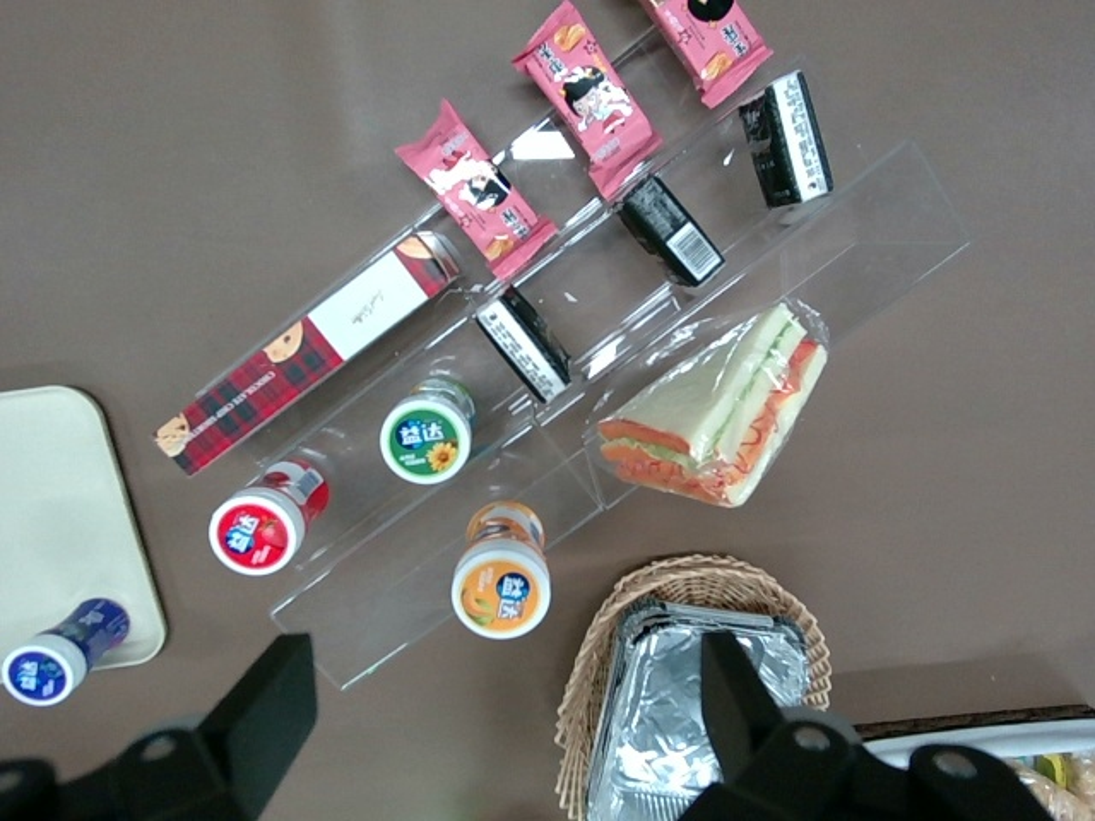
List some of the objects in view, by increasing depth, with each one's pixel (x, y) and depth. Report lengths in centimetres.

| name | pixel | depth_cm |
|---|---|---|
| wrapped sandwich | [709, 430] | 32.9 |
| white lidded plastic bottle | [502, 582] | 36.4 |
| small black box | [651, 211] | 40.6 |
| white lidded plastic bottle | [426, 438] | 40.6 |
| white lidded plastic bottle | [264, 524] | 41.6 |
| red plaid cookie box | [420, 267] | 44.1 |
| pink snack packet | [563, 57] | 45.6 |
| pink snack packet | [721, 48] | 45.8 |
| pink snack packet | [449, 158] | 46.7 |
| white lidded plastic bottle | [52, 664] | 52.7 |
| woven wicker basket | [722, 582] | 58.9 |
| white plastic tray | [71, 537] | 59.0 |
| silver foil package | [652, 755] | 59.7 |
| clear acrylic display stand | [373, 572] | 60.6 |
| white plastic tray | [1029, 739] | 62.1 |

